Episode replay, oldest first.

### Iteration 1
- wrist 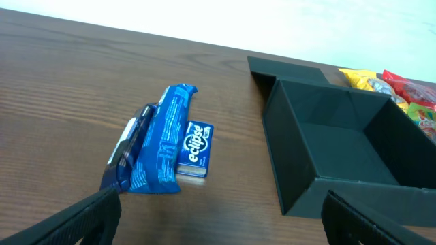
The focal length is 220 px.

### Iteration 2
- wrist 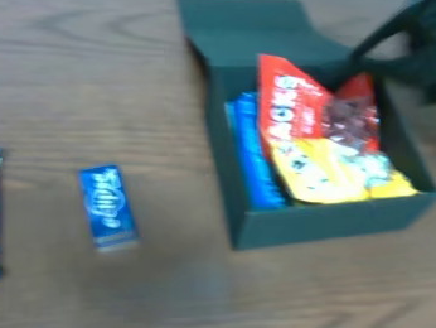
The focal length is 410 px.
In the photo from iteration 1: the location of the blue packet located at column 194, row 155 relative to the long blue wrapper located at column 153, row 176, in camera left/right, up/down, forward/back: 0.039 m to the right, 0.016 m up and 0.040 m forward
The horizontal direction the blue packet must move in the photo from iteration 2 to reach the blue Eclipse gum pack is left.
